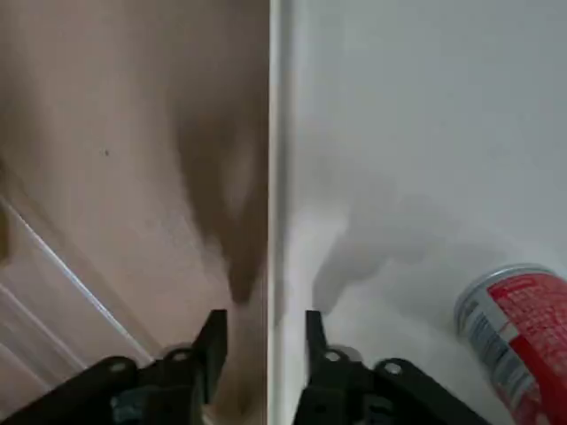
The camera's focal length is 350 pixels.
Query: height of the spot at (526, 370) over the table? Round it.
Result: 5cm
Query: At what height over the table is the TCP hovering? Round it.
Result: 2cm
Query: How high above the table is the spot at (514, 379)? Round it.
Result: 5cm
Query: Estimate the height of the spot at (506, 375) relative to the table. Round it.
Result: 4cm
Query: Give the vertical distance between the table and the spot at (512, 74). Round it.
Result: 0cm
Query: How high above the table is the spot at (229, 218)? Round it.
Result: 0cm
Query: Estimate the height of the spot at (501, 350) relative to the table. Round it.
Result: 3cm
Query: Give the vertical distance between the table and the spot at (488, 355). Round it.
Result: 3cm
